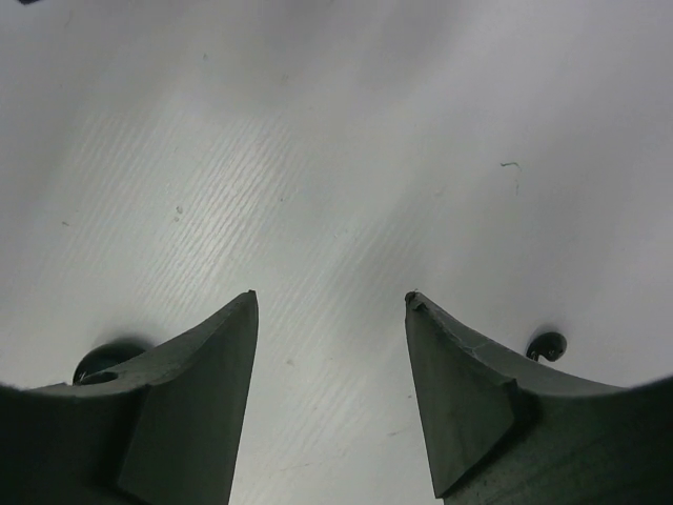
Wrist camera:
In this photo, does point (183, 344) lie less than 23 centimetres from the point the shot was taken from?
Yes.
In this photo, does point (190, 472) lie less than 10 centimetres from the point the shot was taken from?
Yes.
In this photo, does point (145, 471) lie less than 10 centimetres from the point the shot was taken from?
Yes.
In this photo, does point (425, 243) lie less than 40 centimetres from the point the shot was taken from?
Yes.
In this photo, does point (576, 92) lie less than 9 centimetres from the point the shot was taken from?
No.
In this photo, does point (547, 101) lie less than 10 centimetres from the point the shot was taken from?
No.
